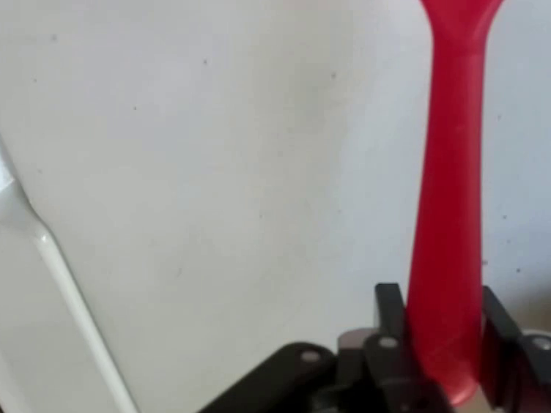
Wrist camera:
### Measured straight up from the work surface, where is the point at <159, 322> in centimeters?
0.0 cm

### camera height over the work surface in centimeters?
21.5 cm

